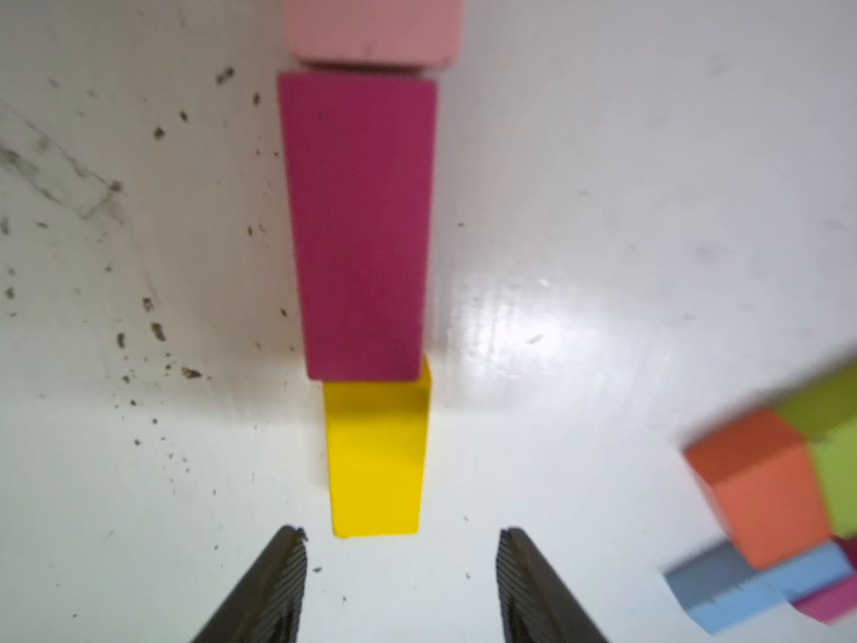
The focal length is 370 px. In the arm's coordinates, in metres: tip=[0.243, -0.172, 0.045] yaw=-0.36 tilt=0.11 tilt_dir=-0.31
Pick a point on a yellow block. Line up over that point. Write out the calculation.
Yellow block: pixel (374, 459)
Where the gripper would land: (396, 487)
Offset right in the picture ~ -0.006 m
Offset up in the picture ~ 0.011 m
Picture right, in the arm's axes = (cos(yaw), sin(yaw)) = (cos(-0.36), sin(-0.36)) = (0.936, -0.352)
Picture up, in the arm's axes = (-sin(yaw), cos(yaw)) = (0.352, 0.936)
Move = offset right * picture right + offset up * picture up = -0.006 * (0.936, -0.352) + 0.011 * (0.352, 0.936) = (-0.002, 0.012) m
Target = tip + move = (0.243, -0.172) + (-0.002, 0.012) = (0.241, -0.160) m
Length of the move = sqrt((-0.002)**2 + 0.012**2) = 0.012 m
Lined up before moving (within 0.02 m)? 0.012 < 0.02, so yes
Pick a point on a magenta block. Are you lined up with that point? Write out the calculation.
Magenta block: pixel (359, 228)
Where the gripper would land: (396, 487)
Offset right in the picture ~ -0.007 m
Offset up in the picture ~ 0.071 m
Picture right, in the arm's axes = (cos(yaw), sin(yaw)) = (cos(-0.36), sin(-0.36)) = (0.936, -0.352)
Picture up, in the arm's axes = (-sin(yaw), cos(yaw)) = (0.352, 0.936)
Move = offset right * picture right + offset up * picture up = -0.007 * (0.936, -0.352) + 0.071 * (0.352, 0.936) = (0.018, 0.069) m
Target = tip + move = (0.243, -0.172) + (0.018, 0.069) = (0.261, -0.103) m
Length of the move = sqrt(0.018**2 + 0.069**2) = 0.071 m
Lined up (within 0.02 m)? 0.071 >= 0.02, so no
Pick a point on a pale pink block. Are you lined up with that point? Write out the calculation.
Pale pink block: pixel (371, 29)
Where the gripper would land: (396, 487)
Offset right in the picture ~ -0.003 m
Offset up in the picture ~ 0.101 m
Picture right, in the arm's axes = (cos(yaw), sin(yaw)) = (cos(-0.36), sin(-0.36)) = (0.936, -0.352)
Picture up, in the arm's axes = (-sin(yaw), cos(yaw)) = (0.352, 0.936)
Move = offset right * picture right + offset up * picture up = -0.003 * (0.936, -0.352) + 0.101 * (0.352, 0.936) = (0.033, 0.096) m
Target = tip + move = (0.243, -0.172) + (0.033, 0.096) = (0.276, -0.076) m
Length of the move = sqrt(0.033**2 + 0.096**2) = 0.102 m
Lined up (within 0.02 m)? 0.102 >= 0.02, so no
